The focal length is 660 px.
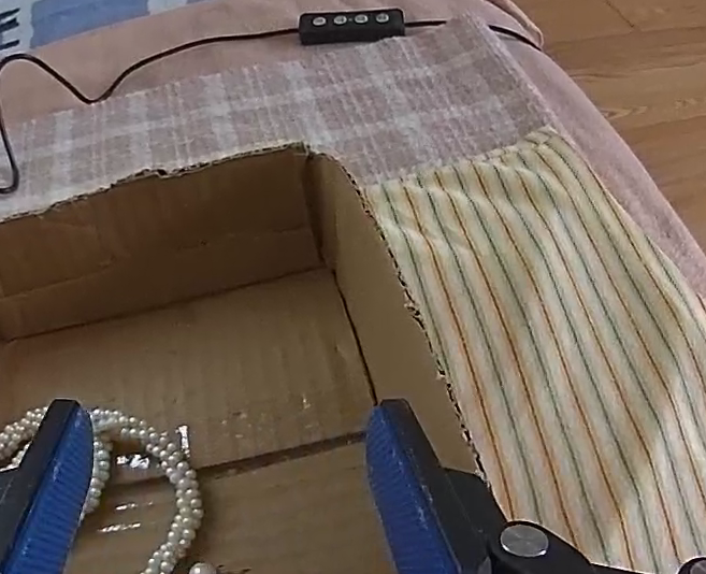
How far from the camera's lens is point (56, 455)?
0.093 m

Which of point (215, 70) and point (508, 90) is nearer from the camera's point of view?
point (508, 90)

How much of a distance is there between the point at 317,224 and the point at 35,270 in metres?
0.113

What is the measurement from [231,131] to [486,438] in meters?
0.213

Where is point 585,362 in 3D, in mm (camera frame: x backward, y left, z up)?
(-240, -89, -29)

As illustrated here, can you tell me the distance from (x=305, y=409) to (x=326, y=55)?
0.236 meters

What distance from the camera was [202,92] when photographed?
37.0 cm

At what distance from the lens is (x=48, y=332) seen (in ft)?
0.849

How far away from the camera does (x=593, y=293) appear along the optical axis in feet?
0.847

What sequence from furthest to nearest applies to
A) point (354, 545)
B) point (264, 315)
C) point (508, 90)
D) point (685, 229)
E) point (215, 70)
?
point (215, 70) → point (508, 90) → point (685, 229) → point (264, 315) → point (354, 545)

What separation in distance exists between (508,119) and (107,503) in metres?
0.261

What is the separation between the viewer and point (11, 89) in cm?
39.9

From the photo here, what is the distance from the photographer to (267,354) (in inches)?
9.73

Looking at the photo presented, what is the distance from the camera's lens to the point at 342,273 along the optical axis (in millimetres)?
251

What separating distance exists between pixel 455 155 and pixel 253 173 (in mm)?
124

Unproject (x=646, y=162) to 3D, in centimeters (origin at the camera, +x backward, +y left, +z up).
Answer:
(-77.8, -38.0, 14.9)

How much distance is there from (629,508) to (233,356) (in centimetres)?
15.6

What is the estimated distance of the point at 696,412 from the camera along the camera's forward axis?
0.730 ft

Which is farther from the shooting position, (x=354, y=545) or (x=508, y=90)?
(x=508, y=90)

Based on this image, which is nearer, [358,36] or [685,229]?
[685,229]

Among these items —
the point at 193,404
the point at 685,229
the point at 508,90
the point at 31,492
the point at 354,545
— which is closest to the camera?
the point at 31,492

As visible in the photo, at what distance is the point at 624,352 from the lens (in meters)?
0.241

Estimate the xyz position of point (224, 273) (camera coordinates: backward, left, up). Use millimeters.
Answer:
(-262, 52, 5)
